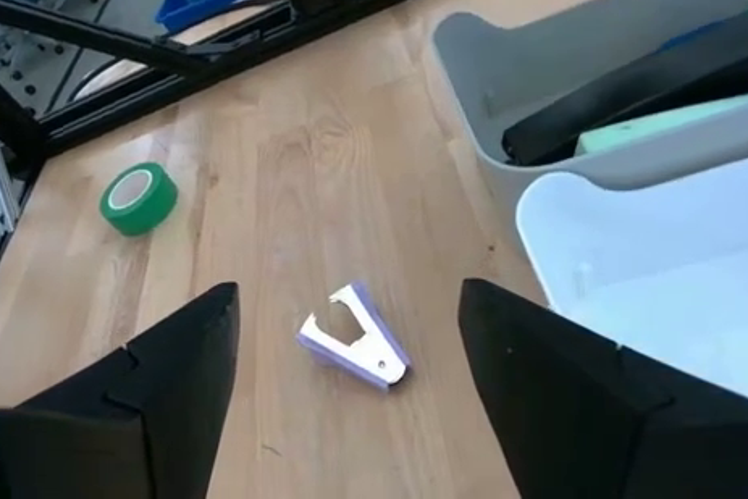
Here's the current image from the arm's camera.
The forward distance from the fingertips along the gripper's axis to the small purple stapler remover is 11.5 cm.
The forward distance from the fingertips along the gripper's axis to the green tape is 29.4 cm.
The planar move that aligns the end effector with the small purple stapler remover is 2.6 cm to the right and 10.1 cm down.
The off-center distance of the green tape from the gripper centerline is 13.6 cm to the left.
